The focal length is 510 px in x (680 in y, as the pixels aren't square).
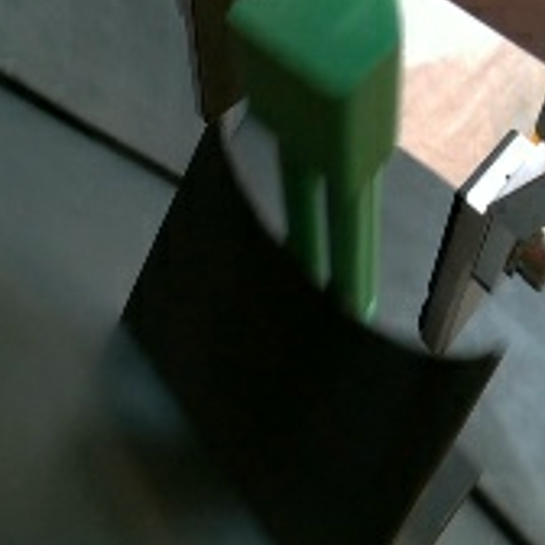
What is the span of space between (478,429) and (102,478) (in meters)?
0.29

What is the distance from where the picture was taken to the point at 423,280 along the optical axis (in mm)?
431

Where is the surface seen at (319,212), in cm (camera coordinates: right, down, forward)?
(1.4, -1.3, 15.1)

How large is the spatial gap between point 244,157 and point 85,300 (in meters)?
0.35

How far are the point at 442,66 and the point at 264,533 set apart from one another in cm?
57.1

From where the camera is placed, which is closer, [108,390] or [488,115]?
[108,390]

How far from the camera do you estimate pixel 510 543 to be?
1.038ft

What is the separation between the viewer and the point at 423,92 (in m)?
0.63

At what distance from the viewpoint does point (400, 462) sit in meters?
0.14

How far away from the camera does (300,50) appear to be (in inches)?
4.55

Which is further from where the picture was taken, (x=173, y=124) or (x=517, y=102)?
(x=517, y=102)

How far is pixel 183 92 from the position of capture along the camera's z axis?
1.583ft

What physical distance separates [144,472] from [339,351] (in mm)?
61

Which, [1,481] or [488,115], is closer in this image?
[1,481]

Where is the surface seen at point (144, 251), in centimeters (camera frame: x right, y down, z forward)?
(-7.0, -0.9, 28.2)

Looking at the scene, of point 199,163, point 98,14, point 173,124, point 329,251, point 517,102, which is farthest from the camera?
point 517,102

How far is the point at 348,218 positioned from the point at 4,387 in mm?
96

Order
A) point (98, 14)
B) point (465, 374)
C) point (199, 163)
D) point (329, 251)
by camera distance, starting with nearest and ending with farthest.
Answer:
point (465, 374), point (329, 251), point (199, 163), point (98, 14)

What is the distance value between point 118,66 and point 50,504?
0.36 metres

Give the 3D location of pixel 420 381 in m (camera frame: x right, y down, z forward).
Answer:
(0.040, 0.022, 0.136)

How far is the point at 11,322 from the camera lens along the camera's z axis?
15.3 cm

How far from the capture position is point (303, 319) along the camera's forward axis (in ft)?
0.52

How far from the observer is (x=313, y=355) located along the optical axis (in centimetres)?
15.5
